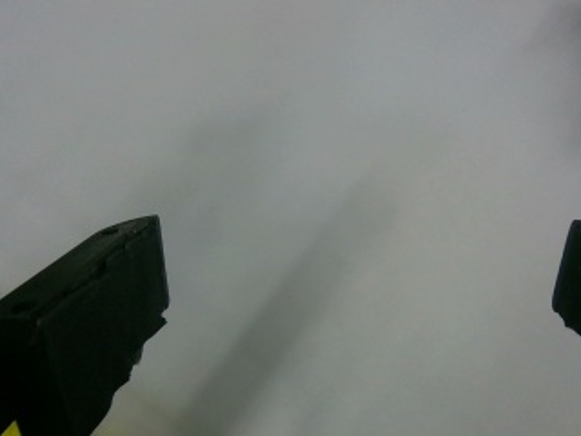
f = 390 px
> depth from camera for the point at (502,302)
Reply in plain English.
The point at (502,302) has a depth from the camera of 21.4 centimeters.
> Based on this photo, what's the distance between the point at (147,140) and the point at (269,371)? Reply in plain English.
The Euclidean distance from the point at (147,140) to the point at (269,371) measures 14.5 centimeters.
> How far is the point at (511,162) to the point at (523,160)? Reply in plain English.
The segment joining the point at (511,162) and the point at (523,160) has a length of 0.9 centimeters.
